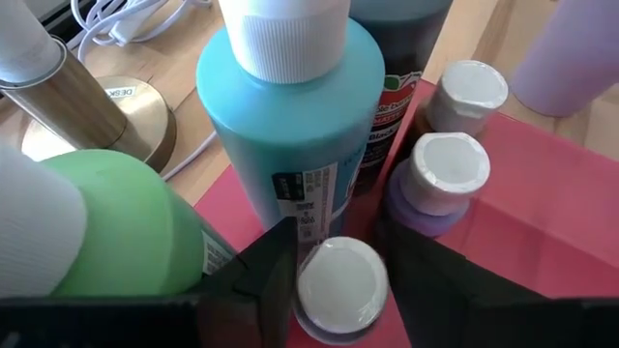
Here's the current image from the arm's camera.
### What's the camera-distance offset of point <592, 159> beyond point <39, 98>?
5.1 centimeters

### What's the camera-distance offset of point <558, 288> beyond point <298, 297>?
9.1 centimeters

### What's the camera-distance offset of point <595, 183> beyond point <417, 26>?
11.3 centimeters

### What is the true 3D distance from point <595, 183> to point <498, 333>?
21.8 centimeters

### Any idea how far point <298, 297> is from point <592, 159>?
23.6 centimeters

